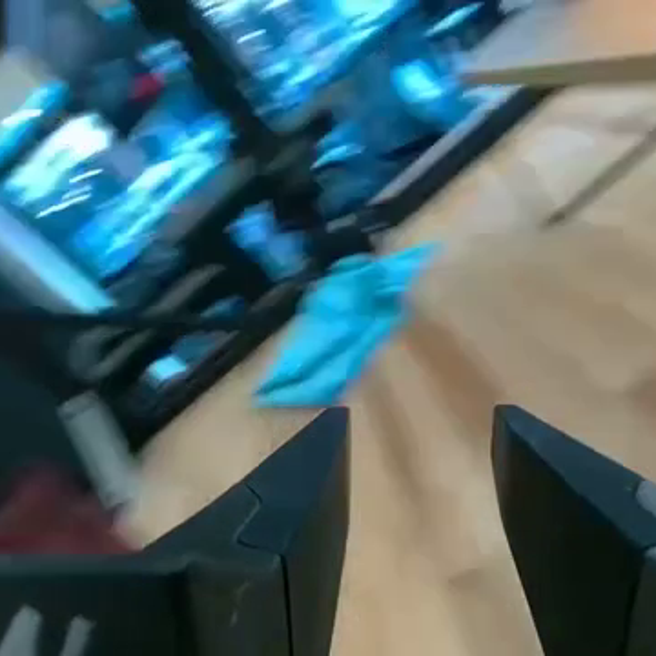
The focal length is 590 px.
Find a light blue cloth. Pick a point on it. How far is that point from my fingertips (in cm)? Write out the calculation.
Where the fingertips would meet: pixel (429, 430), depth ≈ 10.9 cm
Light blue cloth: pixel (345, 328), depth ≈ 58.9 cm
Forward = object depth - fingertip depth = 58.9 - 10.9 = 48.0 cm
Right of the fingertips ≈ -3.7 cm
Down from the fingertips ≈ -2.0 cm
Straight-line distance = sqrt(forward^2 + right^2 + down^2) = sqrt(48.0^2 + (-3.7)^2 + (-2.0)^2) = 48.2 cm
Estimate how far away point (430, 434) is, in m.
0.395
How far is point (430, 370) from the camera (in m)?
0.452
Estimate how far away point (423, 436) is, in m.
0.400
